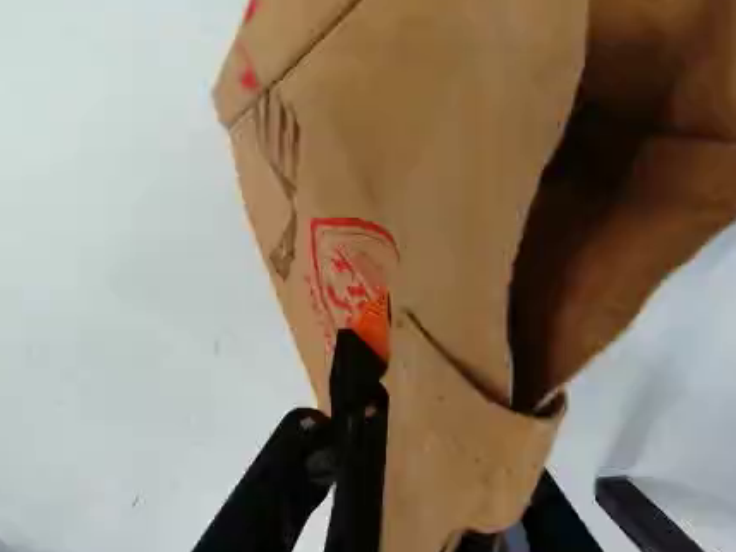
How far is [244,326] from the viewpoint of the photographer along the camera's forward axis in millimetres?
388

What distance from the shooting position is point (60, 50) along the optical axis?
0.307m

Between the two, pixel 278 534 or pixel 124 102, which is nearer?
pixel 278 534

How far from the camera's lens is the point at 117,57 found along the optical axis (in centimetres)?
31.0

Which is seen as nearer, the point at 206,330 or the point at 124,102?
the point at 124,102

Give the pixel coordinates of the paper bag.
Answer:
(431, 112)

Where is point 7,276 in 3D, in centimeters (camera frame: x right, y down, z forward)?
(-29.8, 0.0, 35.9)

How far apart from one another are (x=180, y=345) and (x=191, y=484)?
0.155 metres

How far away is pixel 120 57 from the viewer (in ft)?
1.018

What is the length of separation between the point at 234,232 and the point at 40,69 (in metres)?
0.182

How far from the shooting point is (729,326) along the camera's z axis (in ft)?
1.439

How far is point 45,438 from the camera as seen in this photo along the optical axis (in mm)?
412

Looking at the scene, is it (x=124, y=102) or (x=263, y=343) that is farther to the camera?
(x=263, y=343)

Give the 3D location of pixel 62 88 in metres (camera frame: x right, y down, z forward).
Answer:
(-0.230, -0.143, 0.315)

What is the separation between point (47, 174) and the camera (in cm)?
33.5

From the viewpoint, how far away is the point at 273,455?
0.120 meters

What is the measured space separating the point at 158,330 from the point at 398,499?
13.63 inches

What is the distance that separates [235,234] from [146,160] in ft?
0.291
